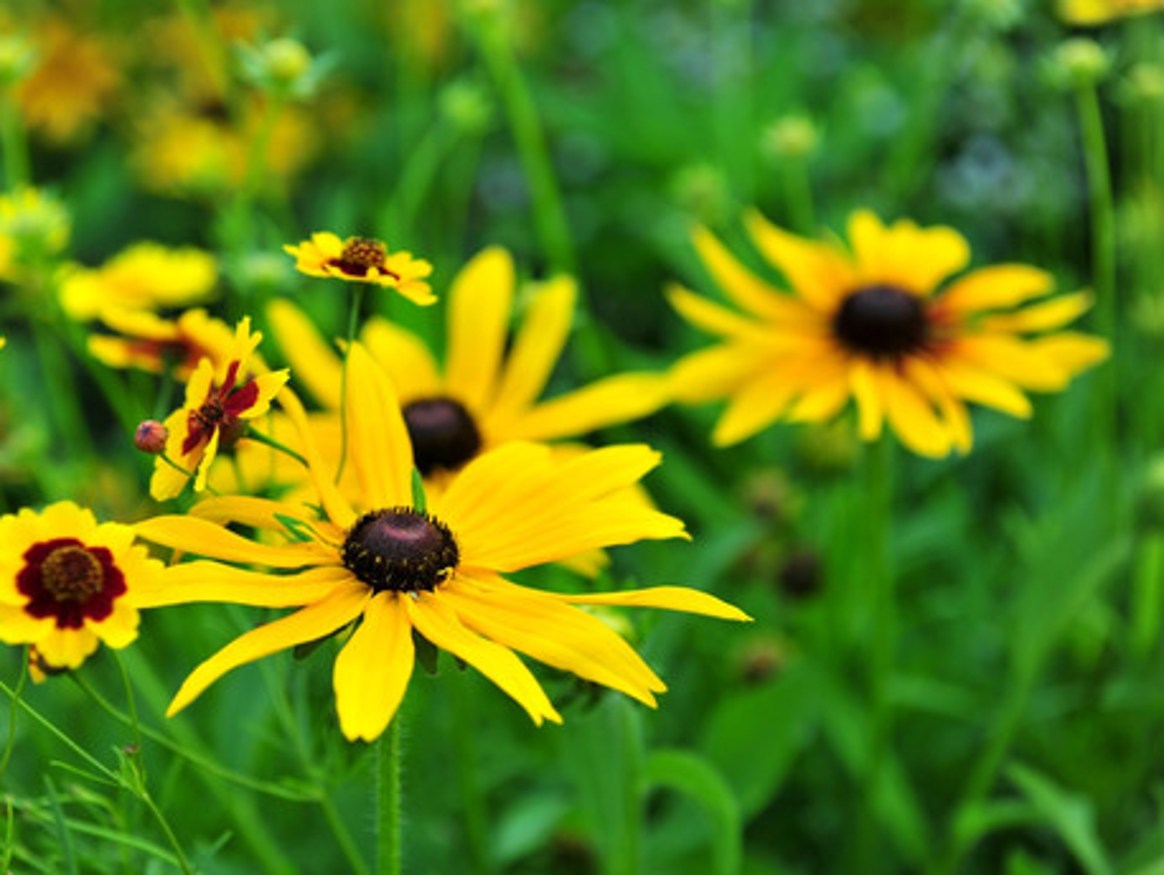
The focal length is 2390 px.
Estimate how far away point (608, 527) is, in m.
0.35
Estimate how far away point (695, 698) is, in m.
0.57
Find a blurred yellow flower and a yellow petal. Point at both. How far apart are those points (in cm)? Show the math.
Blurred yellow flower: at (878, 334), depth ≈ 48.6 cm
Yellow petal: at (275, 639), depth ≈ 33.4 cm
Offset in the image plane ≈ 12.1 cm
Depth offset = 48.6 - 33.4 = 15.2 cm
Distance = sqrt(offset in the image plane^2 + depth offset^2) = sqrt(12.1^2 + 15.2^2) = 19.4 cm
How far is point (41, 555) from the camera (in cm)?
32.7
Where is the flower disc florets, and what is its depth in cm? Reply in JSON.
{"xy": [400, 550], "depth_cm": 35.1}
